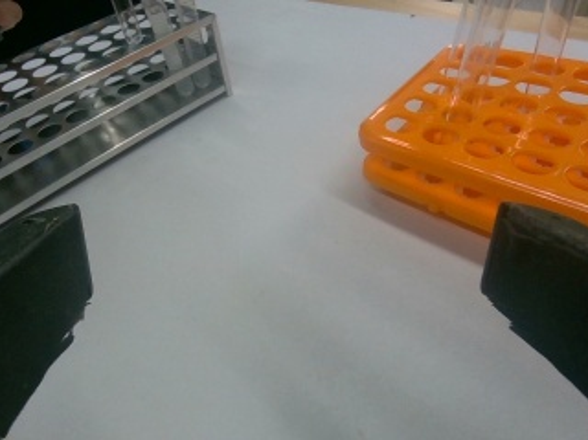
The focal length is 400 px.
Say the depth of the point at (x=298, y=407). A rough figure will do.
That's 17 cm.
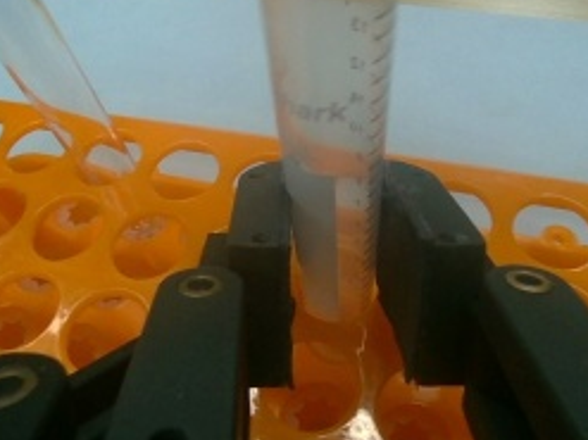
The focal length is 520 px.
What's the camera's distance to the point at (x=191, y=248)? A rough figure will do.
I'd estimate 12 cm.
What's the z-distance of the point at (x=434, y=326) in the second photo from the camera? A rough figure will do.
Somewhere near 8 cm.
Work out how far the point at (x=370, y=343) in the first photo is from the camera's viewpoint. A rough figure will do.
It's about 19 cm away.
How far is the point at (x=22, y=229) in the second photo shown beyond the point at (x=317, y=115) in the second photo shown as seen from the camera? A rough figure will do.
It's 6 cm farther away.
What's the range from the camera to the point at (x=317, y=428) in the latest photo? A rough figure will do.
The depth is 10 cm.
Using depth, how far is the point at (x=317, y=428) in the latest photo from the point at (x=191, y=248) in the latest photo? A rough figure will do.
approx 5 cm
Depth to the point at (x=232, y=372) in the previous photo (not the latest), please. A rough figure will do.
The depth is 19 cm.
